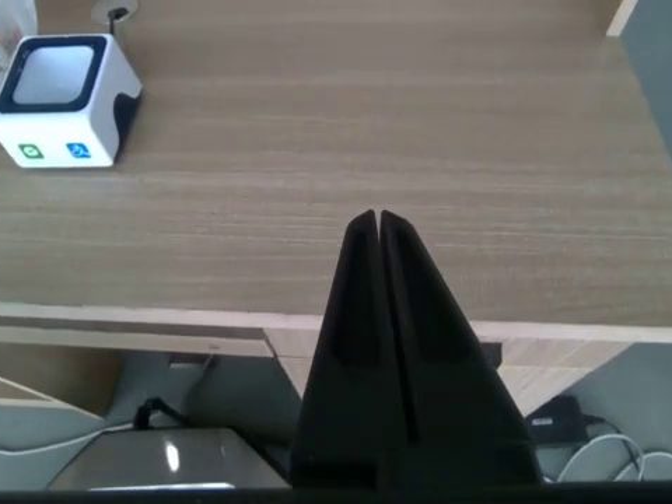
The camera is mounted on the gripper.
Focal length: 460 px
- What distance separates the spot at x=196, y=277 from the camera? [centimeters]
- 36.6 centimeters
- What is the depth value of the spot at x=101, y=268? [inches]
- 14.8 inches
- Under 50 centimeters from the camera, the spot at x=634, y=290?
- Yes
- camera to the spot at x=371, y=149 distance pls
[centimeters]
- 43.1 centimeters
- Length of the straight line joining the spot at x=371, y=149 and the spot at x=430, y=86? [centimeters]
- 10.8 centimeters
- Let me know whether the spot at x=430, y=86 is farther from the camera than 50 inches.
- No
